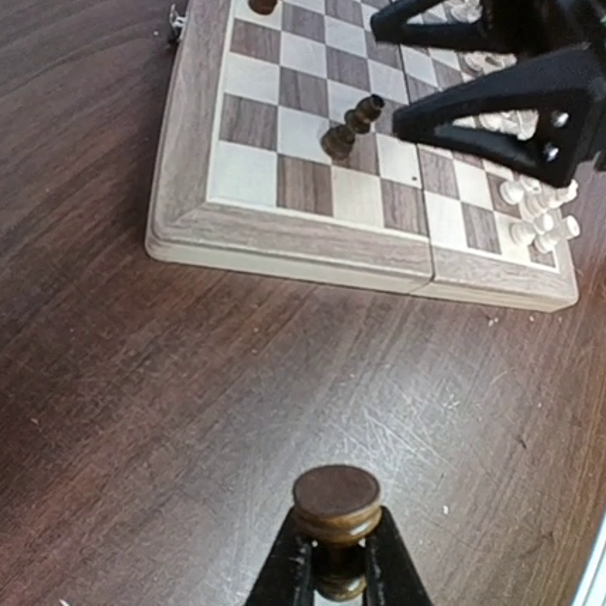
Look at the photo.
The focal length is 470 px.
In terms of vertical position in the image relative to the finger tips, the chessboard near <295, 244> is further up.
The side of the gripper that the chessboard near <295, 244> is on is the left.
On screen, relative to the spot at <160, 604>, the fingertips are higher.
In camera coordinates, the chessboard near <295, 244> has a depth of 21 cm.
